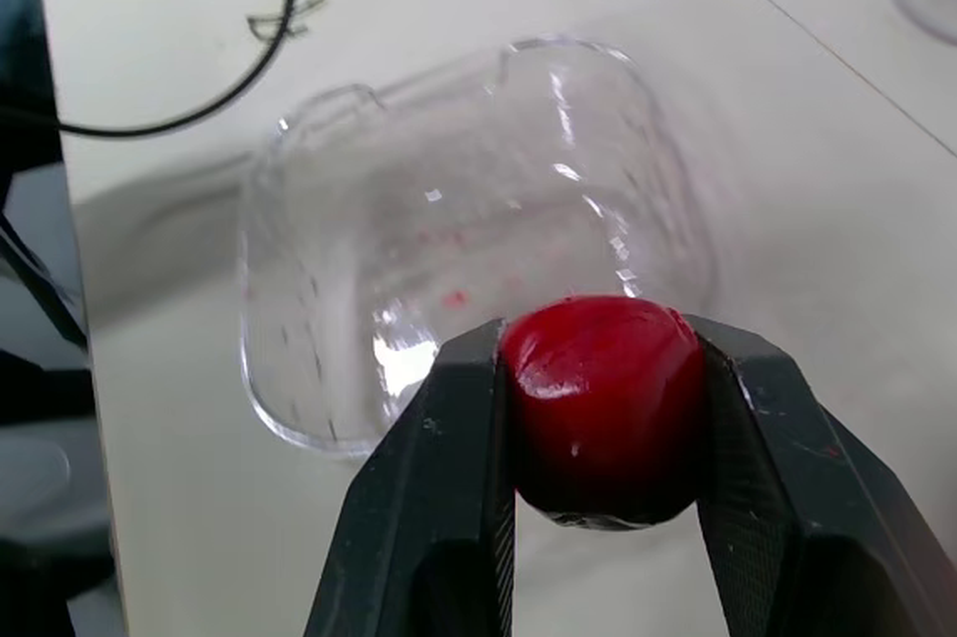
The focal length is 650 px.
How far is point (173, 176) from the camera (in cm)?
34.9
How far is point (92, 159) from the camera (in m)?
0.367
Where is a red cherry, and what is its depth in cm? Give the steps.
Position in the image: (608, 392)
Opposite edges: (599, 296), (610, 528)
Size in the image = √((610 − 599)² + (528 − 296)²) = 232 px
Physical size ≈ 2.8 cm
Distance from the camera = focal length × physical size ÷ size in the image = 650 × 2.8 ÷ 232 = 7.8 cm
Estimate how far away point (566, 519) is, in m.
0.080
